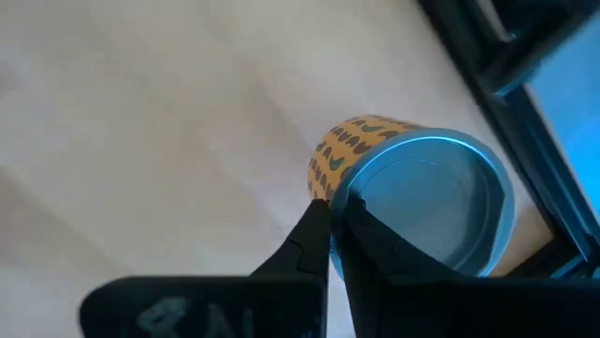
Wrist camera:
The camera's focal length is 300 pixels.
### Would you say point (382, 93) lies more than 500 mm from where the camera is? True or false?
False

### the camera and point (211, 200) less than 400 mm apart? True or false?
True

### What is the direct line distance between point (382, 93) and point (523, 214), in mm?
About 146 mm

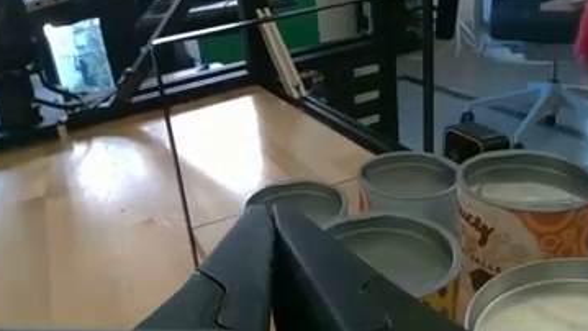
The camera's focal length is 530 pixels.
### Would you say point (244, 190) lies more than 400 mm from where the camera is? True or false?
True

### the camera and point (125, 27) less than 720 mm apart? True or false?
False

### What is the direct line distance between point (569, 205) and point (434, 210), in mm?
About 72 mm

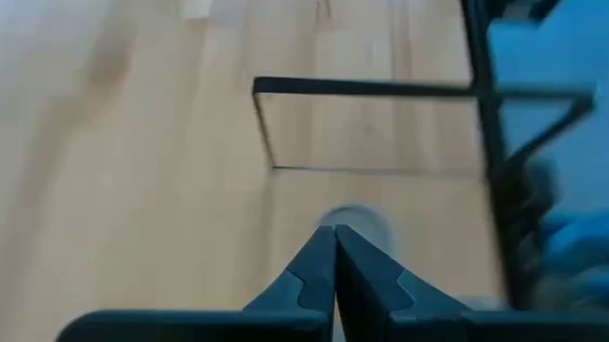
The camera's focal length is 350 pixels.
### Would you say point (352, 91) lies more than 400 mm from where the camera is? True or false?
False

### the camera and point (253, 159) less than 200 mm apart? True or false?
False

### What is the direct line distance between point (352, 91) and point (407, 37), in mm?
About 291 mm

